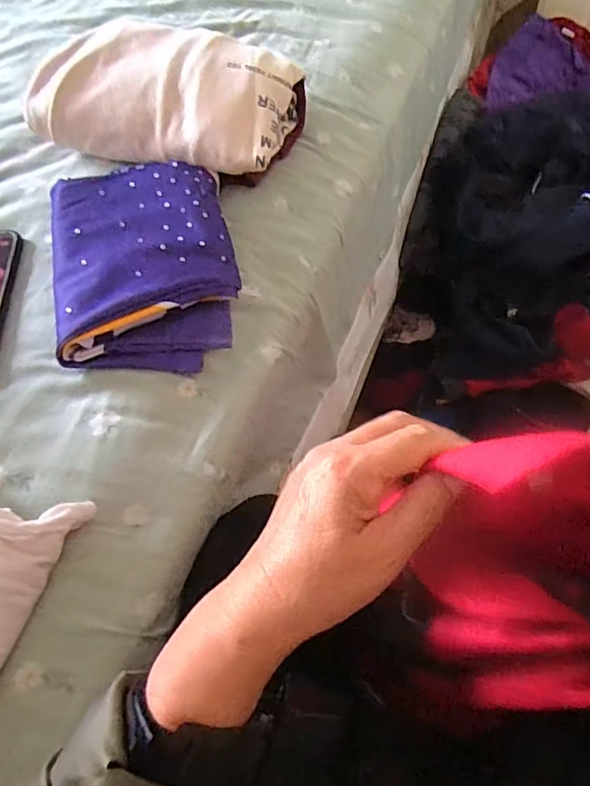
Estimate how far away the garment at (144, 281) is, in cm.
46.8
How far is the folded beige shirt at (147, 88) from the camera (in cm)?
54.0
